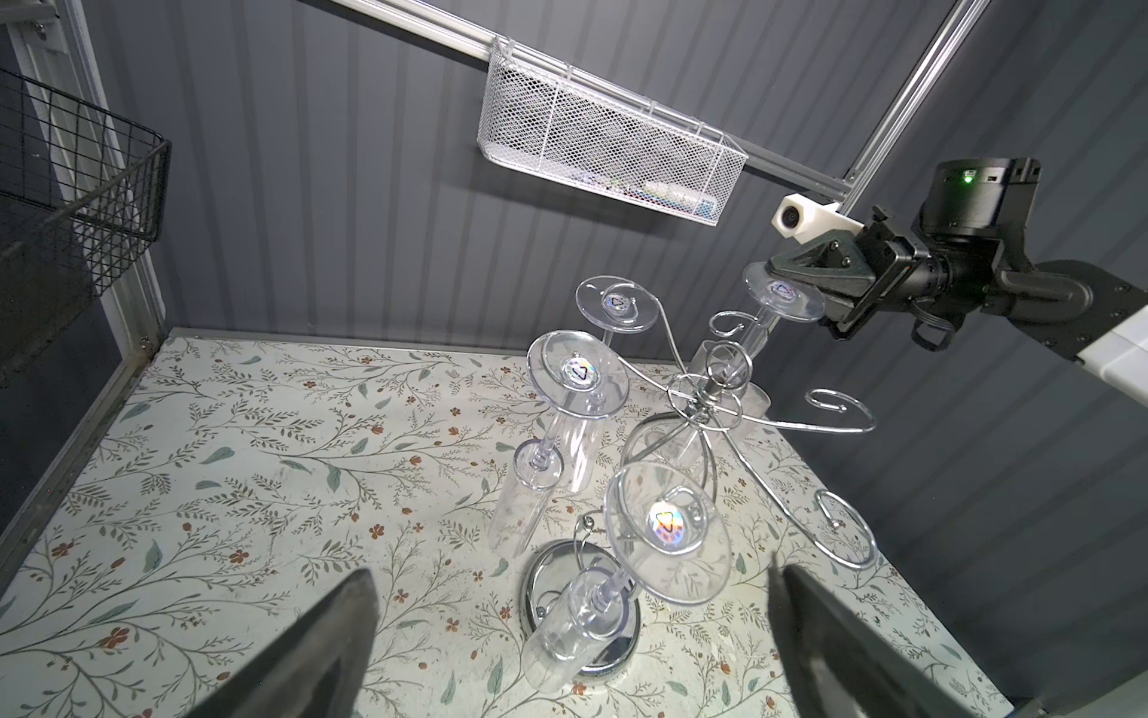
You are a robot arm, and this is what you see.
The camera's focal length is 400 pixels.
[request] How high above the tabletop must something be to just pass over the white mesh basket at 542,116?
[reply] 45 cm
